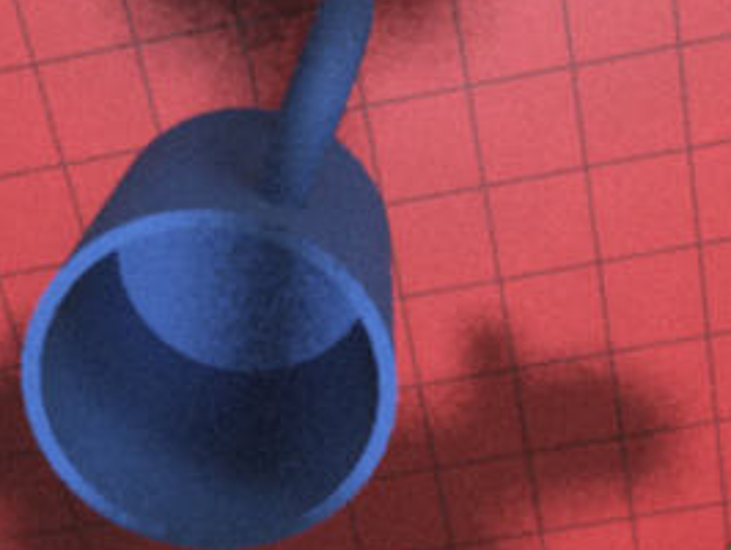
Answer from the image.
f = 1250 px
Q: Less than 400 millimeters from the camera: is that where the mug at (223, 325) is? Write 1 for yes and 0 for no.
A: 1
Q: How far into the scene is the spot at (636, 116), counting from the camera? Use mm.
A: about 277 millimeters
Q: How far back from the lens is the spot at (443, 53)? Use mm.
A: about 273 millimeters
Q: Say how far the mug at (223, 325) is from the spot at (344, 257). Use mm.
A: about 83 millimeters
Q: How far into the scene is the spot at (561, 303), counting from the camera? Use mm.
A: about 293 millimeters
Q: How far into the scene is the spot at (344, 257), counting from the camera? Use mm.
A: about 214 millimeters
